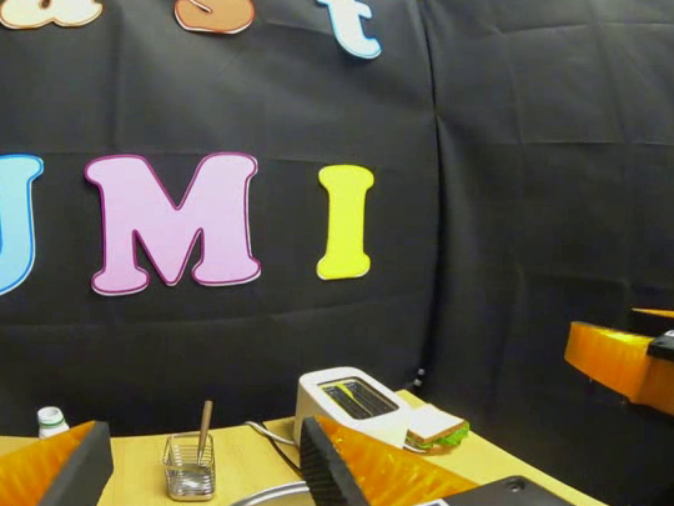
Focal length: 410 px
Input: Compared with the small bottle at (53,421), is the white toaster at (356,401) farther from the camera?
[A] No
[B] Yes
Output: B
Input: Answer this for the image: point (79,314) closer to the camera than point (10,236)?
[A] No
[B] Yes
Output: A
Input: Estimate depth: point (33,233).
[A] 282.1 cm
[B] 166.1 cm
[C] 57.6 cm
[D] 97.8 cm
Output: C
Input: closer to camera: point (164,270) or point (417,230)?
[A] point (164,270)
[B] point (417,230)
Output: A
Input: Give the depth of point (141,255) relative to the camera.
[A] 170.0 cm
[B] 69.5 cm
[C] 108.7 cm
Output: B
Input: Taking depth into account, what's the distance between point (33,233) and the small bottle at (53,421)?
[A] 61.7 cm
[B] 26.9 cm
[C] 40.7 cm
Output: C
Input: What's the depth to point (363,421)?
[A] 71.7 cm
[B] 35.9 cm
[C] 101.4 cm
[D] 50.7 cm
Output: D
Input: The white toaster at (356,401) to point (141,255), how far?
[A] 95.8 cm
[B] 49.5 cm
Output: B
